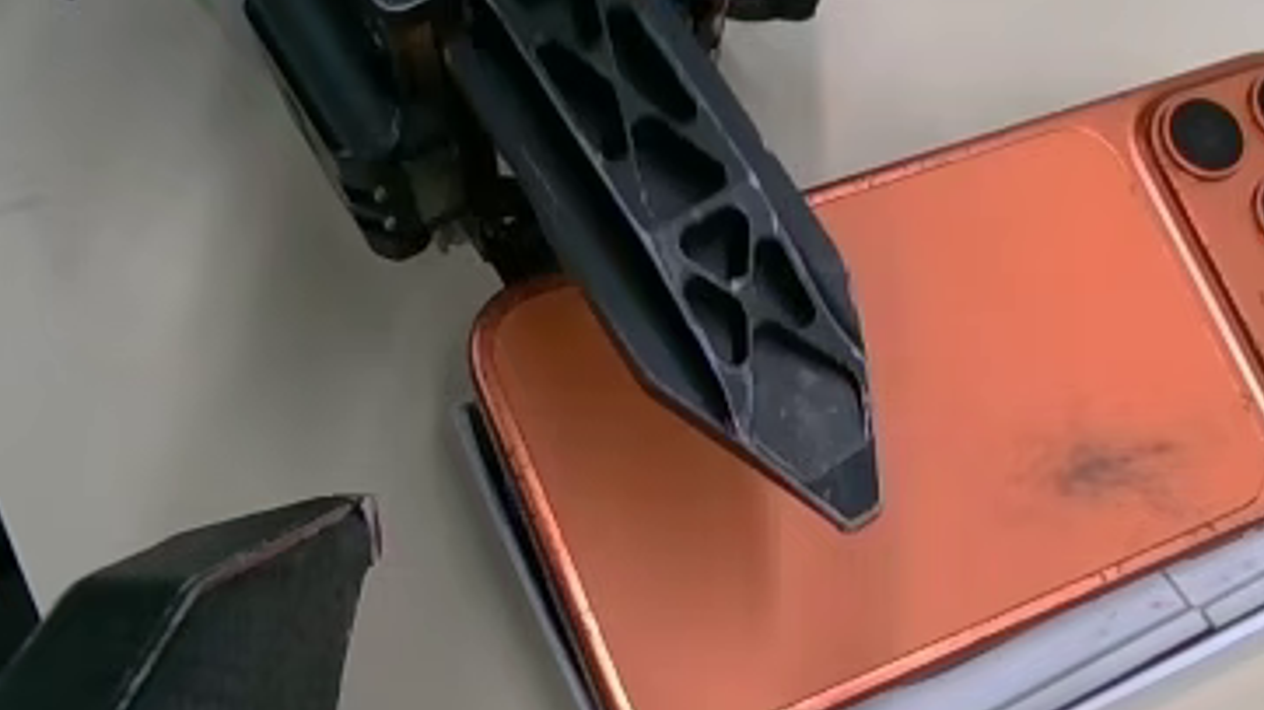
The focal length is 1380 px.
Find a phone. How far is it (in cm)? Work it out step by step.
Pixel: (1157, 320)
Opposite edges: (891, 169), (1067, 603)
Size in pixels = √((1067 - 891)² + (603 - 169)²) = 468 px
Real size ≈ 7.5 cm
Distance = focal length × real size / size in pixels = 1380 × 7.5 / 468 = 22.1 cm
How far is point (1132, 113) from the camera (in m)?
0.237
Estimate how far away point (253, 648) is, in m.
0.078
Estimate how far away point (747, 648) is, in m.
0.197
